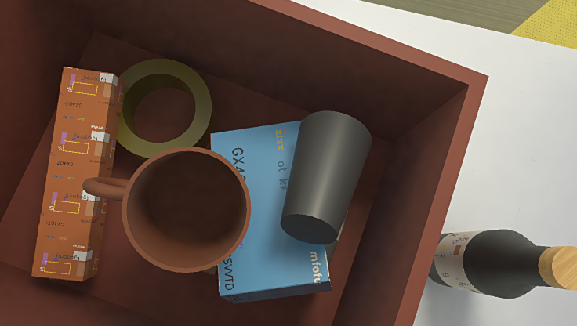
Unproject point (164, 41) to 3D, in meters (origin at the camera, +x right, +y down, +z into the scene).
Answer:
(-0.132, -0.130, 0.525)

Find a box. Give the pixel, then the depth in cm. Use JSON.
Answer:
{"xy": [265, 241], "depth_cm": 43.4}

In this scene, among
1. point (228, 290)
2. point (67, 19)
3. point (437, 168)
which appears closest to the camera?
point (437, 168)

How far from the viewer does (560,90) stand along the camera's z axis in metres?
0.61

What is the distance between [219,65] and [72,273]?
0.25 metres

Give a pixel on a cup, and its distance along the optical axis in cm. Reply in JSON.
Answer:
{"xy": [324, 175], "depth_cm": 38.4}

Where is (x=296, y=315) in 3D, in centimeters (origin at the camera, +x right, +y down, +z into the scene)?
(0.9, 16.7, 54.0)

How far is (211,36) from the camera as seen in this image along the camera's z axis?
1.519 feet

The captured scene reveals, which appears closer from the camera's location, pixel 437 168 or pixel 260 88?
pixel 437 168

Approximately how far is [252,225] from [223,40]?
17.4cm

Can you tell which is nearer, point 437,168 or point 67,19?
point 437,168

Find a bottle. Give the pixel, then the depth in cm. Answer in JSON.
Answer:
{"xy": [506, 264], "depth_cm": 39.3}

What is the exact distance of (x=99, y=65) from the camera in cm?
57.4

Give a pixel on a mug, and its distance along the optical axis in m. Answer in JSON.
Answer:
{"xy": [181, 208], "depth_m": 0.431}

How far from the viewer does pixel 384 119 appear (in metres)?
0.51

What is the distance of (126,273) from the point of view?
21.16 inches

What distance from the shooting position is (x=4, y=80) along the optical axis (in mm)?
453

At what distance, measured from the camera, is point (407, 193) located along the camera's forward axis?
0.43m

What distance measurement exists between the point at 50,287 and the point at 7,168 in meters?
0.13

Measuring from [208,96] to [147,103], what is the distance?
88 mm

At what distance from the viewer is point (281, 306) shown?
54.1 centimetres
